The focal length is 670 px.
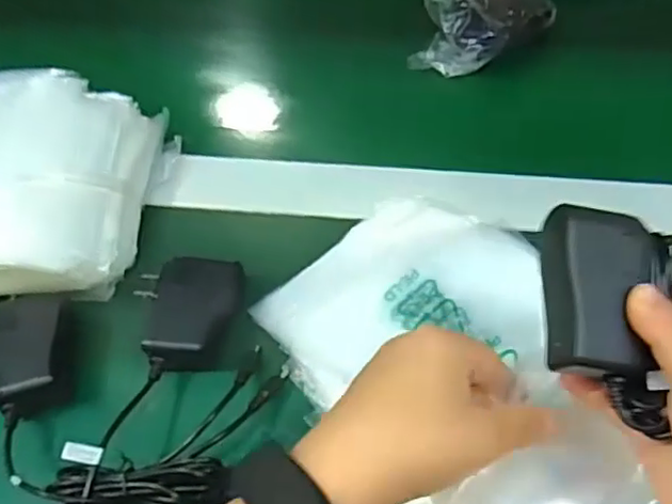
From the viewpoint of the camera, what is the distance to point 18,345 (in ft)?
1.419

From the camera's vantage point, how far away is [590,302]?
0.264 meters

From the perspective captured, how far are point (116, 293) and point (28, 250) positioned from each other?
5.6 centimetres

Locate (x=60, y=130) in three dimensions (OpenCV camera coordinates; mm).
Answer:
(-175, -76, 494)

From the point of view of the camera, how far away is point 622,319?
263mm

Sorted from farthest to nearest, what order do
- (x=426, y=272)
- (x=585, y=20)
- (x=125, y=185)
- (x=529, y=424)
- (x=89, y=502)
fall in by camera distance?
1. (x=585, y=20)
2. (x=125, y=185)
3. (x=426, y=272)
4. (x=89, y=502)
5. (x=529, y=424)

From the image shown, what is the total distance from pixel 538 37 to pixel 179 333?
0.401 meters

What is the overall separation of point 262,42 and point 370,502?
9.027ft

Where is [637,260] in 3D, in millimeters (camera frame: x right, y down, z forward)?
(130, 3, 274)

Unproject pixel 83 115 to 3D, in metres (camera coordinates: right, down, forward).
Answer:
(-0.164, -0.088, 0.504)

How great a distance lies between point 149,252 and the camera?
1.606 ft

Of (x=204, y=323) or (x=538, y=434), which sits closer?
(x=538, y=434)

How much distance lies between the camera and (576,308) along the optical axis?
0.868 ft

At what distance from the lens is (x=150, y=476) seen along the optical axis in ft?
1.214

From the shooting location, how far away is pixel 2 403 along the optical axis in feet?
1.362

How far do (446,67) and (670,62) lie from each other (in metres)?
0.225

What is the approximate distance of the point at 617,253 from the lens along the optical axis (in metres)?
0.272

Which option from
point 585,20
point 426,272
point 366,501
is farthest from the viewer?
point 585,20

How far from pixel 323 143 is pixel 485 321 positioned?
247.8 cm

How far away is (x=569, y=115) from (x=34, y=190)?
454 mm

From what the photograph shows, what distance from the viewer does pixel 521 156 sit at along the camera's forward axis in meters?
0.657

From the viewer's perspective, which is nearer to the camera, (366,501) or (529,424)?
(366,501)

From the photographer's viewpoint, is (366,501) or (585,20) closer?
(366,501)
